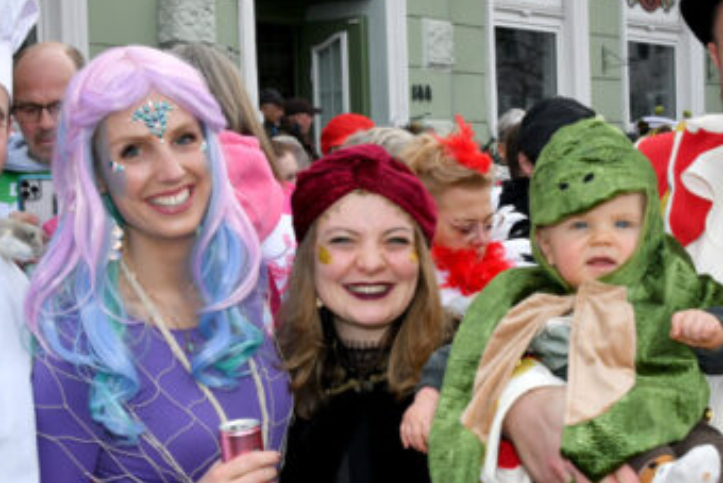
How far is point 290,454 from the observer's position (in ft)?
7.92

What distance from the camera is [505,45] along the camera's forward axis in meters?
11.4

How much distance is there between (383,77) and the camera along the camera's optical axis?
1003 centimetres

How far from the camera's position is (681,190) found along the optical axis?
255 cm

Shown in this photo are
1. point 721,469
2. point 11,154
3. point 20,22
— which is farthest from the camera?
point 11,154

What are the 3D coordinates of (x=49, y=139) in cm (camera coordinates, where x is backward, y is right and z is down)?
(-400, -106, -34)

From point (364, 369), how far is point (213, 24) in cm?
638

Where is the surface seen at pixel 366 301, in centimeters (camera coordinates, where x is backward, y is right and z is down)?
(-241, 1, 12)

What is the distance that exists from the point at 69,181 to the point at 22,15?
34cm

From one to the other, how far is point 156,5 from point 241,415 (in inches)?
254

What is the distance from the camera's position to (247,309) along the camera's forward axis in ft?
8.18

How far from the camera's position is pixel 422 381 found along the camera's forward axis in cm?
235

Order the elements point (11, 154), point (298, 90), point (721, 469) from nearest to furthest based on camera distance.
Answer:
point (721, 469)
point (11, 154)
point (298, 90)

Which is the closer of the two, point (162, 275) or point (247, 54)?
point (162, 275)

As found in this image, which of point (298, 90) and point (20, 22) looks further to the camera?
point (298, 90)

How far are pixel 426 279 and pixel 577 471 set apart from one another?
58cm

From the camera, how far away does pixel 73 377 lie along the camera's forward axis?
2.18 metres

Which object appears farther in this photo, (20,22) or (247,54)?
(247,54)

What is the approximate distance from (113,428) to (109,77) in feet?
2.26

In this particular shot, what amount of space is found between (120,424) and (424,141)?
1.30 metres

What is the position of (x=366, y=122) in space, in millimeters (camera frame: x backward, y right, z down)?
(-4822, 23, -488)

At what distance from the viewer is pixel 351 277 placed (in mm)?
2416

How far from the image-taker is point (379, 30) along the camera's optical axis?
10.0m
